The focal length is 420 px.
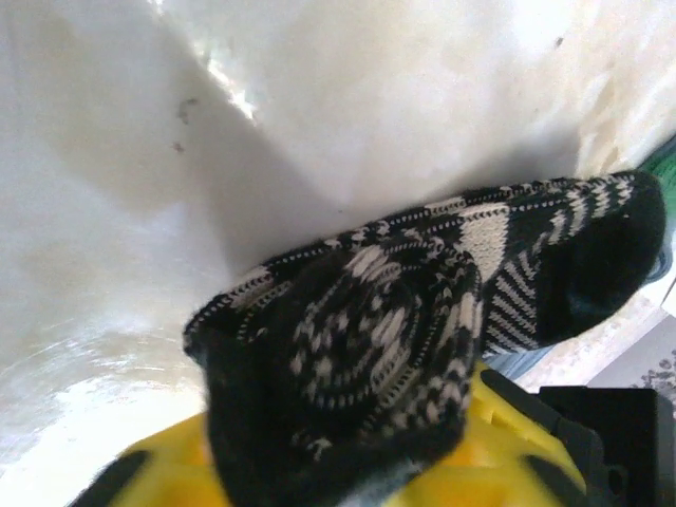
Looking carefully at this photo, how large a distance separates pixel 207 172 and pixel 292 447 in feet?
0.149

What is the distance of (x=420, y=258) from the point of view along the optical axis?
0.088 m

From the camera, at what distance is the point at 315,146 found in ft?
0.239

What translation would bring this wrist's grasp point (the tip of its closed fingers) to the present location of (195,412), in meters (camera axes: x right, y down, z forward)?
(-0.036, 0.006, 0.014)

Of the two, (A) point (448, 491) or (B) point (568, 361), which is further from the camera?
(B) point (568, 361)

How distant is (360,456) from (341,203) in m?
0.047

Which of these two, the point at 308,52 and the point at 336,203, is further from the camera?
the point at 336,203

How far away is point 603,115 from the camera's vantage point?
119mm

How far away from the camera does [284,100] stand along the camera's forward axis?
64 millimetres

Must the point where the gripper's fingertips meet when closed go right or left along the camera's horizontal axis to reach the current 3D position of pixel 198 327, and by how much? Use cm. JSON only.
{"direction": "left", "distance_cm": 2.6}

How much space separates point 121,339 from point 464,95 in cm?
8.2

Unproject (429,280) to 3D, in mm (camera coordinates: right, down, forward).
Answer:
(21, 5, 89)

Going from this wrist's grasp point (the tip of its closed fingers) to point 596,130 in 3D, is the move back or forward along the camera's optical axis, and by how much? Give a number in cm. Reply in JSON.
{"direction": "forward", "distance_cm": 2.9}

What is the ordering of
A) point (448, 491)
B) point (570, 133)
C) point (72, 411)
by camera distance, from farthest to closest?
point (570, 133), point (72, 411), point (448, 491)

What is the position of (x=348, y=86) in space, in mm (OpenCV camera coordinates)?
(3, -28, 68)

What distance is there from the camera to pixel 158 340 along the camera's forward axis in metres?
0.084

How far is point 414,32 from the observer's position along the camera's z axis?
0.068 metres

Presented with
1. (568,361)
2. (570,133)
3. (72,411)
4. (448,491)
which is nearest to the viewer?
(448,491)

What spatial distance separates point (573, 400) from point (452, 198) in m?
0.096

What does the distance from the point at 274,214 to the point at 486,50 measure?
51 millimetres

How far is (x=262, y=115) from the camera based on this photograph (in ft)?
0.209

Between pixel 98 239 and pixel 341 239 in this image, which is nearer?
pixel 98 239

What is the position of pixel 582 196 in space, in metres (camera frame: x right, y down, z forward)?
(0.060, -0.014, 0.099)

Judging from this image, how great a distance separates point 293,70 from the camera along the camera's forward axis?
6.1 cm

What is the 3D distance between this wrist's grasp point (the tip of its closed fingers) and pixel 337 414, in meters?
0.022

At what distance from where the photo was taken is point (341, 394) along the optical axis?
0.244 ft
